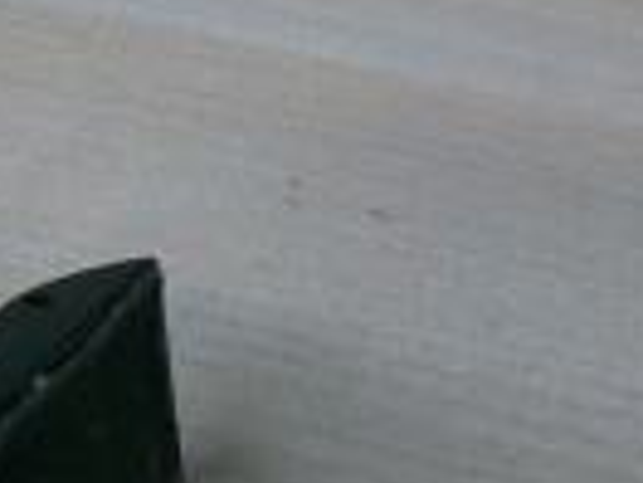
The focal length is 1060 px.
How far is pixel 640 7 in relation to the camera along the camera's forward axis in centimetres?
12.6

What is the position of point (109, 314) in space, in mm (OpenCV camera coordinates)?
(-15, 5, 84)

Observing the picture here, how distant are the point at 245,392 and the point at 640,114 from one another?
54mm

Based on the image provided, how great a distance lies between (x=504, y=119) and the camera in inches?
4.77

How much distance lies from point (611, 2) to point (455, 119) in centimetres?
2.6

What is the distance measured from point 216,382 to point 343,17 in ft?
0.159

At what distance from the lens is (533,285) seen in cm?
11.1

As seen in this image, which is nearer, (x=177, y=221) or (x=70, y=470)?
(x=70, y=470)

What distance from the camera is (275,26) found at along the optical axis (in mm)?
133

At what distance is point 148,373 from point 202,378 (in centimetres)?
2.5

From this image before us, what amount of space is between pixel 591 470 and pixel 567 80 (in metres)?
0.047

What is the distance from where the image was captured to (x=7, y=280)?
122 millimetres

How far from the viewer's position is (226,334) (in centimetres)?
11.5

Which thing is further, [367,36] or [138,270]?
[367,36]

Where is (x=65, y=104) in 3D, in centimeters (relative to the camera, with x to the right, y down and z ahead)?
(-2.9, -1.6, 13.2)

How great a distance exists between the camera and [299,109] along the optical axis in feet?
0.416

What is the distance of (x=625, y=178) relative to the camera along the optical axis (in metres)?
0.115

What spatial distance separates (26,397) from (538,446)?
51 millimetres

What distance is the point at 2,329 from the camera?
0.081m

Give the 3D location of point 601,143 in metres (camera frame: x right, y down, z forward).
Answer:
(0.032, -0.011, 0.117)
